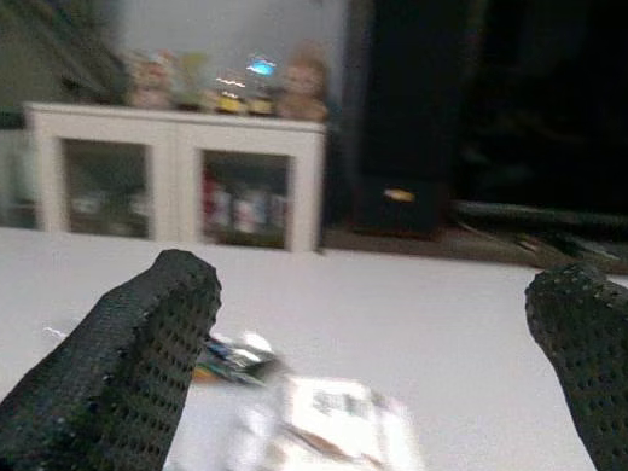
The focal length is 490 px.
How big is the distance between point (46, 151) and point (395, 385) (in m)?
1.12

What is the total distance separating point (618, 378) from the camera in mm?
73

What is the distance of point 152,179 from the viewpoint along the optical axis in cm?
119.8

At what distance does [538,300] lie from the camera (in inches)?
3.88

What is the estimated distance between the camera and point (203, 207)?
4.019 ft

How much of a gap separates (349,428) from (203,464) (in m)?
0.09

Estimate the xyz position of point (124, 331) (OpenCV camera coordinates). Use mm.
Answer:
(-27, 14, 69)

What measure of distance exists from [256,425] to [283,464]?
1.94 inches

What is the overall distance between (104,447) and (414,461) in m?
0.28

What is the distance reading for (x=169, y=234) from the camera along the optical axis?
1230 mm

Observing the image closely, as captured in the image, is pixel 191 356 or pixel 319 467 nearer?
pixel 191 356

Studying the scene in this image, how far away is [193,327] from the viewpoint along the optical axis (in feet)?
0.30

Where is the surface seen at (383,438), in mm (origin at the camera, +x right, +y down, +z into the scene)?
(46, 135, 318)

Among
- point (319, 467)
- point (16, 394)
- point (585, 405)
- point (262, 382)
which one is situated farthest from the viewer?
point (262, 382)

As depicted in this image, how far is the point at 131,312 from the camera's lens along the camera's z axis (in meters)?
0.07

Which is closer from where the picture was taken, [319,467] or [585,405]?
[585,405]

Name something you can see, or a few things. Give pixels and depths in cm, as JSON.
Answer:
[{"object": "crumpled wrapper", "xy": [234, 359], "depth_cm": 39.1}, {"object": "white box", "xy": [342, 441], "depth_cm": 28.9}]

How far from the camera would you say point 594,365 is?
7.9 cm
